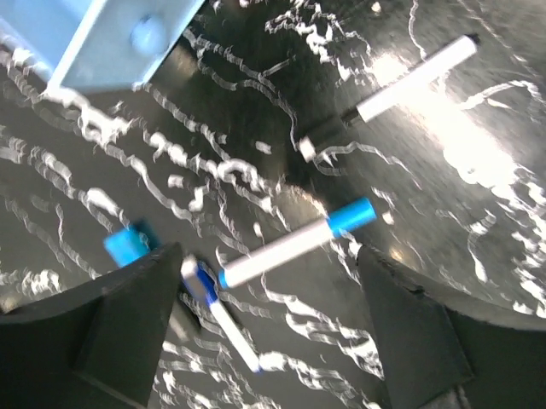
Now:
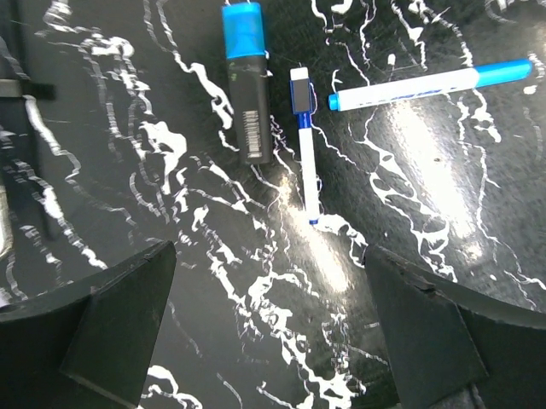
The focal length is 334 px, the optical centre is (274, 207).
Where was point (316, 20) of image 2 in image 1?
[182, 221]
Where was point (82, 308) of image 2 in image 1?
on the gripper
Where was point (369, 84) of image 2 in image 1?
[249, 252]
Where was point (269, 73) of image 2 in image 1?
hidden
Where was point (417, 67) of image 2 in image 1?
[282, 228]
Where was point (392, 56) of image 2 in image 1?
[256, 225]
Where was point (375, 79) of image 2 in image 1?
[252, 244]
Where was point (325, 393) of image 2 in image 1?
out of view
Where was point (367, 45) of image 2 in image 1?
[232, 222]
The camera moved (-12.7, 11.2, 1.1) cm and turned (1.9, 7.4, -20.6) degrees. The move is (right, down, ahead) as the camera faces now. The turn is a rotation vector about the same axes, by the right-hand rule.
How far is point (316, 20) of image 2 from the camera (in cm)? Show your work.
In image 1: (182, 221)
Lens distortion: small
Without the rotation = (182, 221) rotated by (-1.9, -7.4, 20.6) degrees = (133, 190)
Shift in x = 133 - 316 = -183 px
Pixels from centre = 133 - 274 = -141 px
Depth = (focal length * move right - pixels from centre * move ahead) / shift = (334 * (-12.7) - (-141) * 1.1) / (-183) = (-4241.8 - (-155.1)) / (-183) = -4086.7 / (-183) = 22.3 cm
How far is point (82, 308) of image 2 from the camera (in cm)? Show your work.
In image 1: it moves with the camera, so can't triangulate
Estimated depth ≈ 7.8 cm
